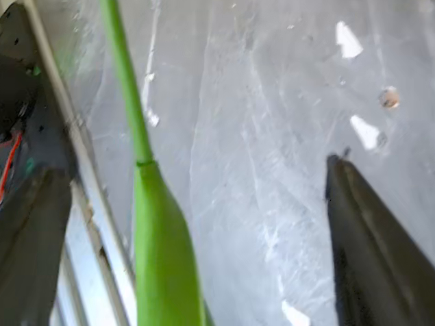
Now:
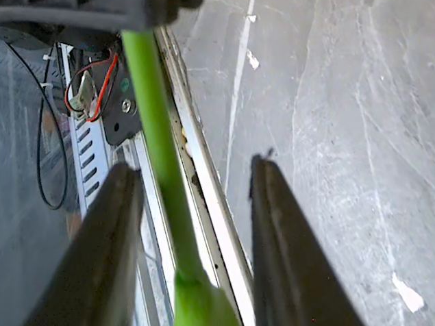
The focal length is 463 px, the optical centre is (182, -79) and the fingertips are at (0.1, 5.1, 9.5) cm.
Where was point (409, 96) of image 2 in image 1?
[286, 128]
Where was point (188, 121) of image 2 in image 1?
[94, 192]
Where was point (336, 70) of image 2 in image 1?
[225, 115]
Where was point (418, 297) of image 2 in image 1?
[305, 318]
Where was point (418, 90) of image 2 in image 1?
[292, 121]
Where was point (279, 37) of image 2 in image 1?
[175, 91]
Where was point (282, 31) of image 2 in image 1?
[177, 85]
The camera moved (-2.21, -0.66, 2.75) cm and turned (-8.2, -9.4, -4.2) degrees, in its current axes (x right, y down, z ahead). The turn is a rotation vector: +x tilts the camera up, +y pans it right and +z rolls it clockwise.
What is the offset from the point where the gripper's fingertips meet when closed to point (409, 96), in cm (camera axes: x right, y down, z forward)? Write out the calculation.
Same point in image 1: (286, 128)
Lens distortion: small
Without the rotation = (286, 128) rotated by (8.2, 9.4, 4.2) degrees = (348, 70)
Shift in x = 348 − 409 = -61 px
Pixels from centre = 348 − 182 = 166 px
Depth = (focal length × move right − pixels from centre × move ahead) / shift = (463 × (-2.21) − 166 × 2.75) / (-61) = (-1023.23 − 456.5) / (-61) = -1479.73 / (-61) = 24.3 cm
Right of the camera ≈ 11.9 cm
Down from the camera ≈ 8.5 cm
From the fingertips = (right, down, depth) − fingertips = (11.9, 8.5, 24.3) − (0.1, 5.1, 9.5) = (11.8, 3.4, 14.8) cm
If I closed now, would that point be between the fingertips? no
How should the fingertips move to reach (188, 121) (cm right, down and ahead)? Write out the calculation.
Same point in image 1: (94, 192)
Lens distortion: small
Without the rotation = (94, 192) rotated by (8.2, 9.4, 4.2) degrees = (159, 101)
Shift in x = 159 − 188 = -29 px
Pixels from centre = 159 − 182 = -23 px
Depth = (focal length × move right − pixels from centre × move ahead) / shift = (463 × (-2.21) − (-23) × 2.75) / (-29) = (-1023.23 − (-63.25)) / (-29) = -959.98 / (-29) = 33.1 cm
Right of the camera ≈ 0.5 cm
Down from the camera ≈ 13.3 cm
From the fingertips = (right, down, depth) − fingertips = (0.5, 13.3, 33.1) − (0.1, 5.1, 9.5) = (0.4, 8.2, 23.6) cm
If I closed now, would that point be between the fingertips? no
